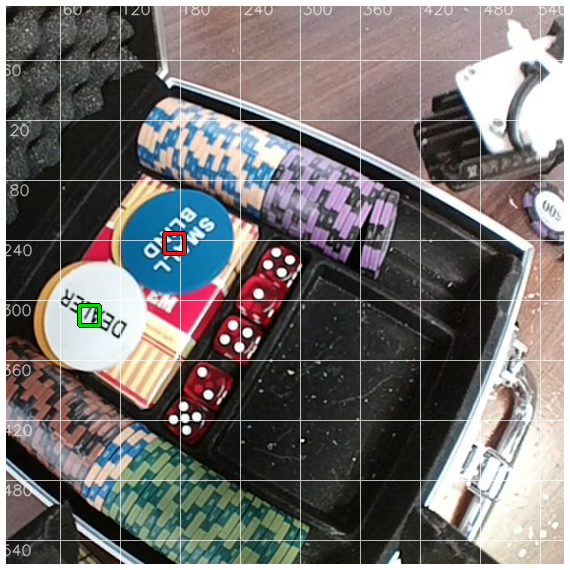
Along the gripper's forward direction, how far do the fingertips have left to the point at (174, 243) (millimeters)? approx. 108 mm
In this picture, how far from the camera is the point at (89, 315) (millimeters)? approx. 169 mm
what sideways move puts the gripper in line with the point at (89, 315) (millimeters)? 63 mm to the left
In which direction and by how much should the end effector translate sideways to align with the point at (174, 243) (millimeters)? 27 mm to the left
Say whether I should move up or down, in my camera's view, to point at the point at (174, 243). up
